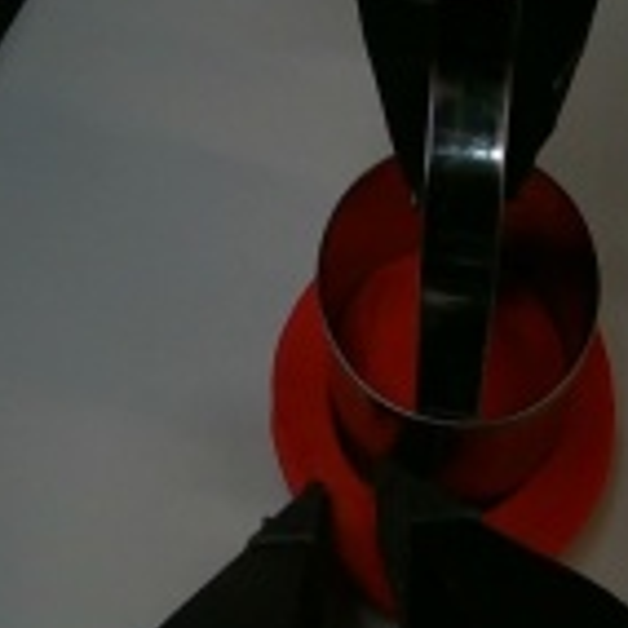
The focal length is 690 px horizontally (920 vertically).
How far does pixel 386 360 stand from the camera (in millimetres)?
139

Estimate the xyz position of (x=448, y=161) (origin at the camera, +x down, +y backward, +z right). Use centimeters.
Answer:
(-2.0, -12.5, 2.4)

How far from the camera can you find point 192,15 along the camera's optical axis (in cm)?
23.8

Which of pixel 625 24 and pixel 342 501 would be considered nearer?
pixel 342 501

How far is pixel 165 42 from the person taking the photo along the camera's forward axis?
0.233 m

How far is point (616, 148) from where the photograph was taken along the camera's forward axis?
19.5 cm

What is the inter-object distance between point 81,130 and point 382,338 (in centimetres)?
12.1

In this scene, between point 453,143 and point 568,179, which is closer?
point 453,143

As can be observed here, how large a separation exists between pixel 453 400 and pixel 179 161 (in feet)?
0.366

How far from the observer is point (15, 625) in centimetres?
14.5

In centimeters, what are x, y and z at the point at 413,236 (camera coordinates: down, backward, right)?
(-1.2, -15.4, 2.2)

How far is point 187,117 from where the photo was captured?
215 mm

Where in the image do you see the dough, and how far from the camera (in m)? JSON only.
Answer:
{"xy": [537, 479], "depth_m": 0.134}

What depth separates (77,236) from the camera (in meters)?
0.197

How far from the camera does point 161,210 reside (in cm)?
19.8

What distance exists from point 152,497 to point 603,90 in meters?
0.154

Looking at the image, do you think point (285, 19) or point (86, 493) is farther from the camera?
point (285, 19)

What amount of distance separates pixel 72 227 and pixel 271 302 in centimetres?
6.2
